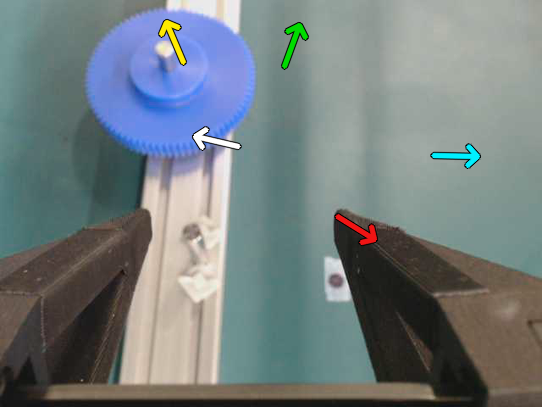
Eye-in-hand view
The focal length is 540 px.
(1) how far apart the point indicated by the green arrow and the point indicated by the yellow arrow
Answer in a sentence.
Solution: The actual distance between the point indicated by the green arrow and the point indicated by the yellow arrow is close to 124 mm.
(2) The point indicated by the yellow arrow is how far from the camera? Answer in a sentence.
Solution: The point indicated by the yellow arrow has a depth from the camera of 390 mm.
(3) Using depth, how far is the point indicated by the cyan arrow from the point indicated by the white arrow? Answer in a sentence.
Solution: Between the point indicated by the cyan arrow and the point indicated by the white arrow, the distance is 221 mm.
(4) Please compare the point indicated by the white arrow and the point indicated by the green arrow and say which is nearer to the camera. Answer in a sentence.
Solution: From the camera's viewpoint, the closer of the point indicated by the white arrow and the point indicated by the green arrow is the point indicated by the white arrow.
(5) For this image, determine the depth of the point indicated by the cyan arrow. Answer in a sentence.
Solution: The range from the camera to the point indicated by the cyan arrow is 420 mm.
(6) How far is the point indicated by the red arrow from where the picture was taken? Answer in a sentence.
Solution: In camera coordinates, the point indicated by the red arrow has a depth of 130 mm.
